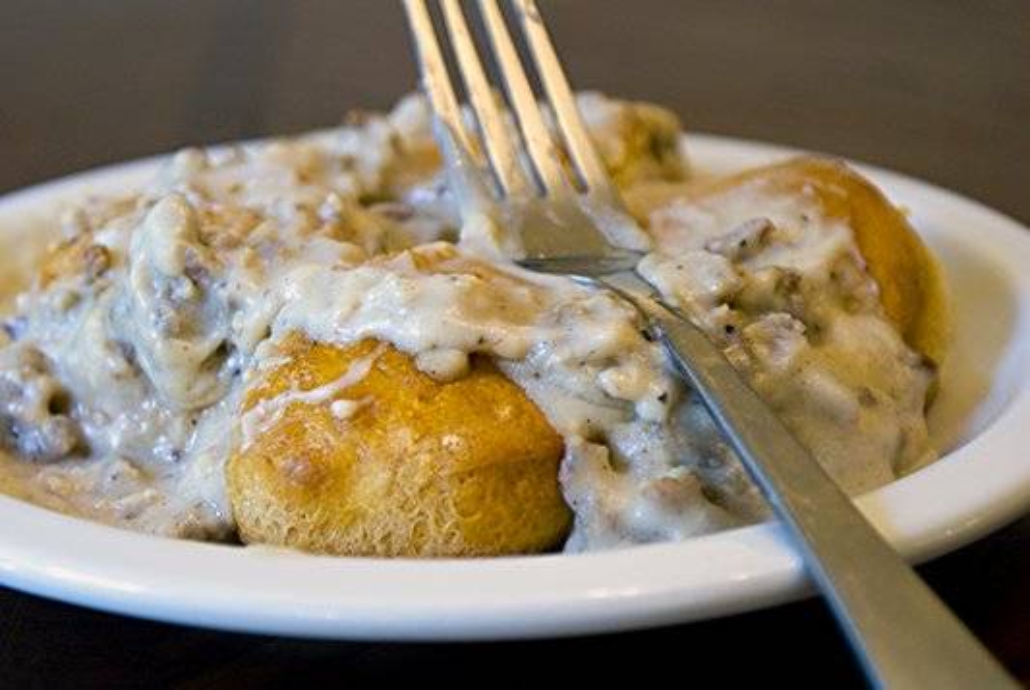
Compute the real length of the golden brown biscuit at (397, 459).
6.0 cm
i need the depth for the golden brown biscuit at (397, 459)
44.3 cm
